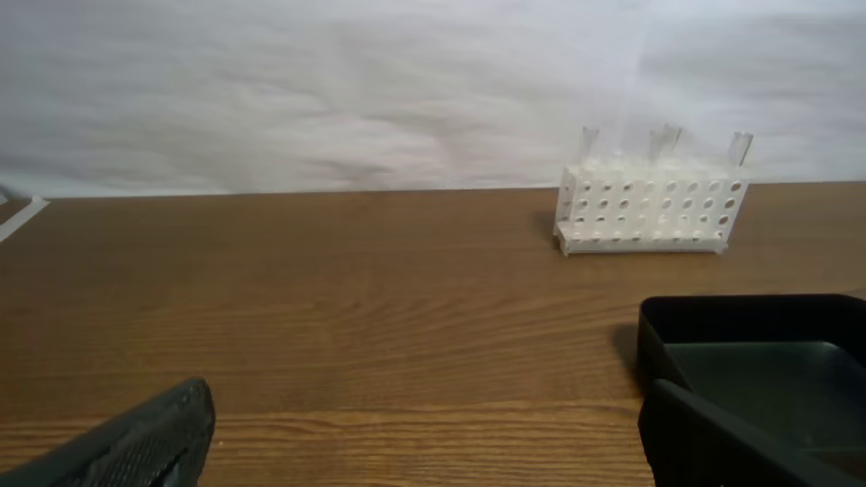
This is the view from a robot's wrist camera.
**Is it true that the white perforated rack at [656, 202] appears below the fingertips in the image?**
no

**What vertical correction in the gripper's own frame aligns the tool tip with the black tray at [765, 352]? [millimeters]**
153 down

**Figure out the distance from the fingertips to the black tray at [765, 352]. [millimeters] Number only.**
368

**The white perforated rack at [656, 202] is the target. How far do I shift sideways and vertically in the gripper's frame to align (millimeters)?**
230 to the right, then 85 down

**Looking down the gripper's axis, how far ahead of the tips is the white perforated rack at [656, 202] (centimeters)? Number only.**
35.9

